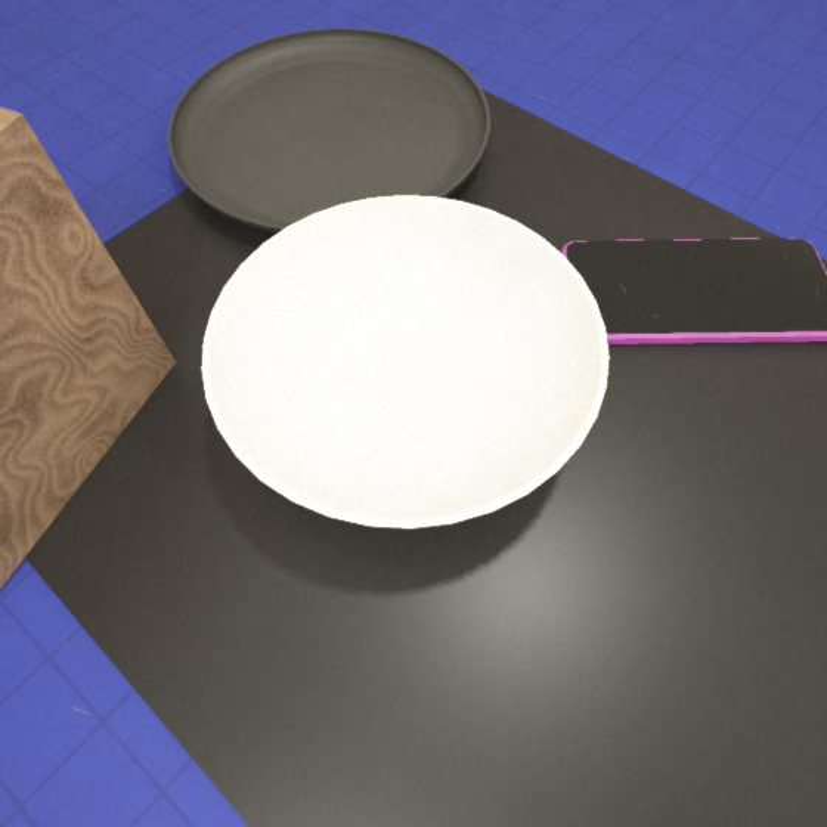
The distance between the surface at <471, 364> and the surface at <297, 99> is 26.3 cm.
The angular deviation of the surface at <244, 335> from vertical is 29°.
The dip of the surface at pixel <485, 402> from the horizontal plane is 8°.
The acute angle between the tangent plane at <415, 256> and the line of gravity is 38°.
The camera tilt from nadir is 29°.
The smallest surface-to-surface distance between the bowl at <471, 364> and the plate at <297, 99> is 3.2 cm.
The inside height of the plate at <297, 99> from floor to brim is 1.4 cm.
